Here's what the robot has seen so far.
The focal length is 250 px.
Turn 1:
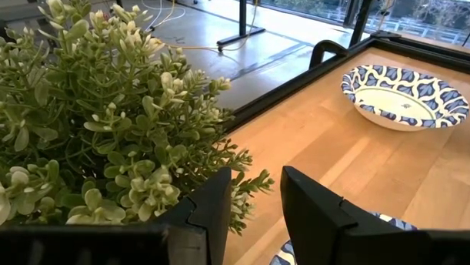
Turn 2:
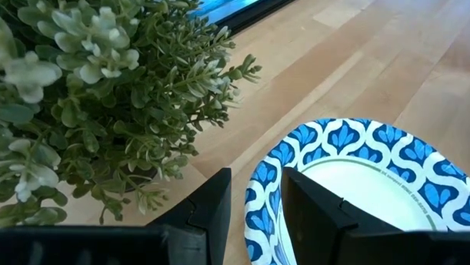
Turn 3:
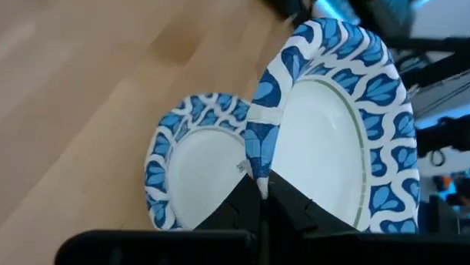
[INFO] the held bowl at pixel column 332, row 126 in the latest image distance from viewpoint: 16.4 cm.
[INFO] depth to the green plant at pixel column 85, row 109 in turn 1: 11.2 cm.
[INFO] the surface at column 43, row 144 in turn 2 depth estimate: 8.5 cm.
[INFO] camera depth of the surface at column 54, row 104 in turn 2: 8.6 cm.
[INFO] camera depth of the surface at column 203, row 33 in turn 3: 35.9 cm.
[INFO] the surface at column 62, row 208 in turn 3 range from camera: 19.6 cm.
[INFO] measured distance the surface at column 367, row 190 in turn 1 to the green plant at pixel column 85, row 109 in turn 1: 31.1 cm.
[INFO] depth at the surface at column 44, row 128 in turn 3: 20.5 cm.
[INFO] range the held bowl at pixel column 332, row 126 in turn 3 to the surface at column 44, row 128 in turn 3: 22.8 cm.
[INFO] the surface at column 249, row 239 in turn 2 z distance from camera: 16.2 cm.
